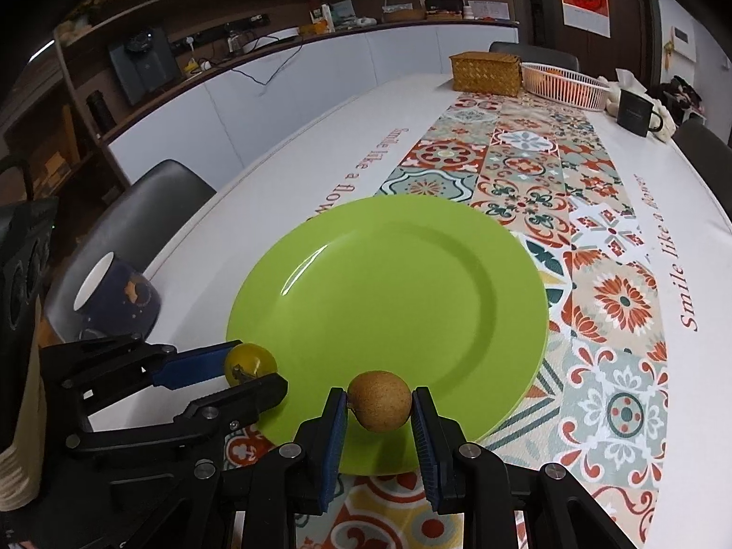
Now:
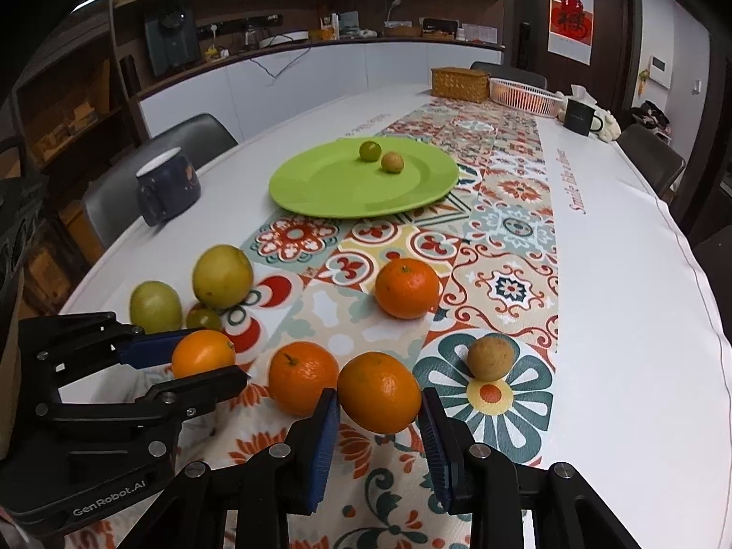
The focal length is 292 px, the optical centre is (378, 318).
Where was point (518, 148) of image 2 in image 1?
[596, 184]
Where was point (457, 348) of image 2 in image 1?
out of view
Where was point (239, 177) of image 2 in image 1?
[202, 277]
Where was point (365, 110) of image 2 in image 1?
[373, 122]
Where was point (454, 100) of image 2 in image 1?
[484, 95]
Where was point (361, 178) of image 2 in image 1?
[374, 311]
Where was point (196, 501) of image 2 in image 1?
on the gripper
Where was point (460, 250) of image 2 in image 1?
hidden
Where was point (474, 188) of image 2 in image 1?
[564, 316]
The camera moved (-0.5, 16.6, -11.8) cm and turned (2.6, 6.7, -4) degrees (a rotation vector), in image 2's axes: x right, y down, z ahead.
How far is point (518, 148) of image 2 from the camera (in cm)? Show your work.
Same point in image 1: (596, 184)
Lens distortion: too large to triangulate
Estimated depth: about 40.0 cm
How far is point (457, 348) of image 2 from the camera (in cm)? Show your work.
Same point in image 1: out of view, so can't triangulate
Estimated depth: about 18.0 cm
